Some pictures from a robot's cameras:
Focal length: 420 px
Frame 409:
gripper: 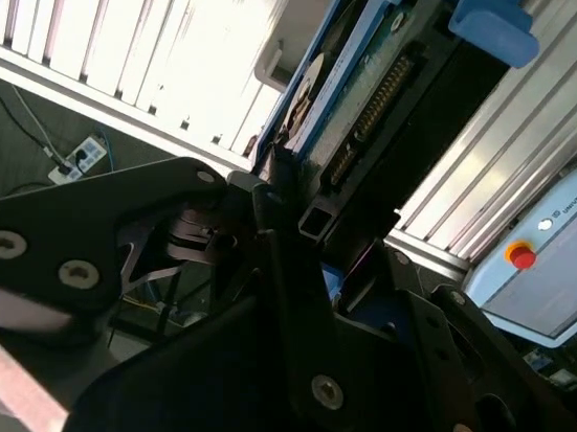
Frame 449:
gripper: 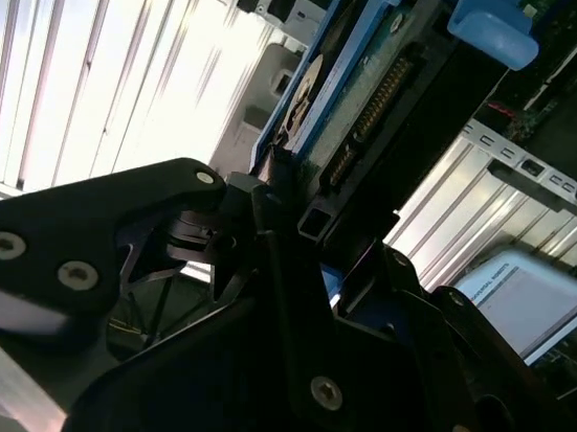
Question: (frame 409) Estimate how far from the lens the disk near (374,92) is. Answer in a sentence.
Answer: It's about 0.107 m away.

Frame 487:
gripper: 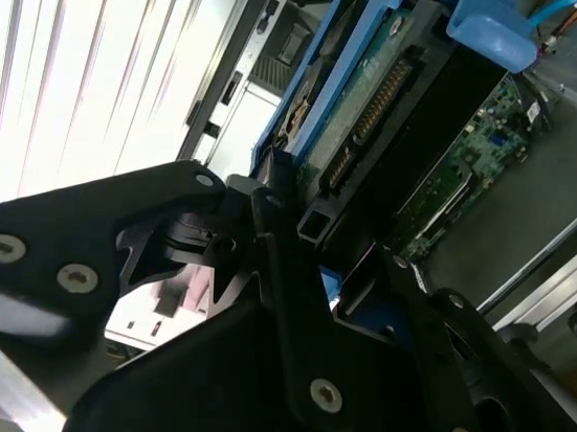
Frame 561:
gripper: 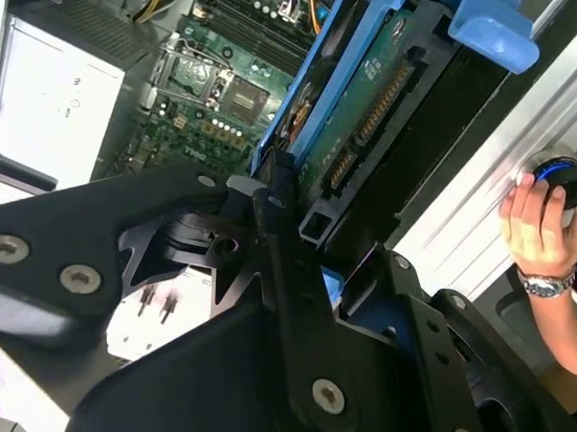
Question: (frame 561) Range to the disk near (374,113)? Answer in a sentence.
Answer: It's roughly 0.110 m from the lens.

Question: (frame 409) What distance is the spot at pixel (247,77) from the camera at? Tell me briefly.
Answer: Somewhere near 0.462 m.

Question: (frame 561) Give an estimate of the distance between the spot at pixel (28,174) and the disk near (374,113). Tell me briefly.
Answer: About 0.332 m.

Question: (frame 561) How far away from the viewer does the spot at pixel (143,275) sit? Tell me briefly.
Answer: Somewhere near 0.102 m.

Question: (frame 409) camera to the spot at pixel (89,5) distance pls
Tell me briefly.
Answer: About 0.419 m from the camera.

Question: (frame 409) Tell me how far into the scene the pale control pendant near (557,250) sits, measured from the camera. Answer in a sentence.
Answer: That's 0.556 m.

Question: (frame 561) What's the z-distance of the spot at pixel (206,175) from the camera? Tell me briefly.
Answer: About 0.113 m from the camera.

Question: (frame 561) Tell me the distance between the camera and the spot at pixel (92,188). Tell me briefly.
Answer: Around 0.087 m.

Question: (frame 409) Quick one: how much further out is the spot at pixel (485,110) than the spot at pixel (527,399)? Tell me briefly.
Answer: About 0.395 m further away.

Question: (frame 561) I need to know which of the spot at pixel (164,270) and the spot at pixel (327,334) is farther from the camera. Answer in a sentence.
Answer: The spot at pixel (164,270) is farther.

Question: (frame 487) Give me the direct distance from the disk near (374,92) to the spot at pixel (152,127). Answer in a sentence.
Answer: I'd say 0.431 m.

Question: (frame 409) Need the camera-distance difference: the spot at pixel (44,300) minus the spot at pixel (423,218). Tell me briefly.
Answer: Around -0.507 m, I think.

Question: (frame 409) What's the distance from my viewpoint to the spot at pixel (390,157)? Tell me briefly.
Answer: Looks like 0.107 m.

